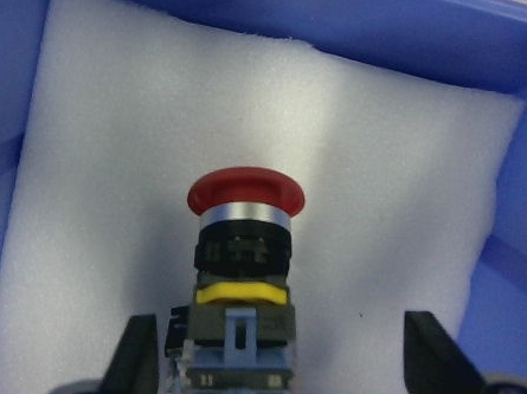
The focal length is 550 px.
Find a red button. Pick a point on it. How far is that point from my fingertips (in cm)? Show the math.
Where the fingertips would meet: at (278, 338), depth: about 16.0 cm
Red button: at (242, 182), depth: about 17.0 cm
Ahead = object depth - fingertip depth = 17.0 - 16.0 = 1.0 cm
Right of the fingertips: about -1.1 cm
Down from the fingertips: about -4.5 cm
Total distance = sqrt(ahead^2 + right^2 + down^2) = sqrt(1.0^2 + (-1.1)^2 + (-4.5)^2) = 4.7 cm
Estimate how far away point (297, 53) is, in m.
0.191
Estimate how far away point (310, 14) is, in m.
0.177
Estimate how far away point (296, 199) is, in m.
0.179
